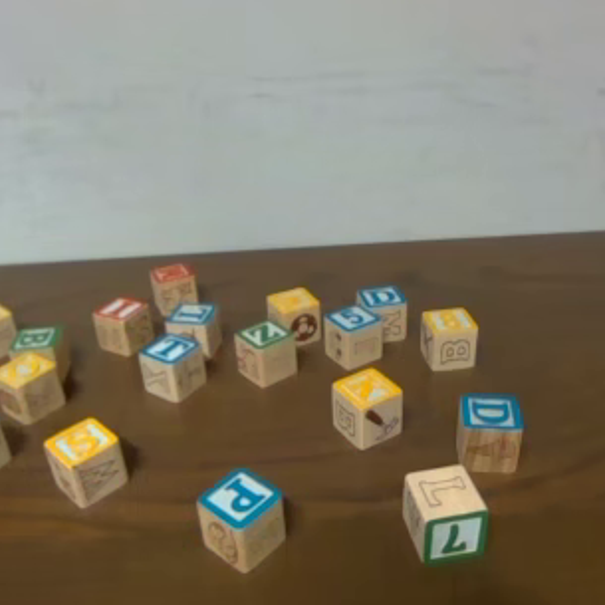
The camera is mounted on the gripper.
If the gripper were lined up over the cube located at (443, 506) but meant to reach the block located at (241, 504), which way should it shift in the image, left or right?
left
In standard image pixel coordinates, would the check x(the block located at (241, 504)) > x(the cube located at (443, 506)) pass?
no
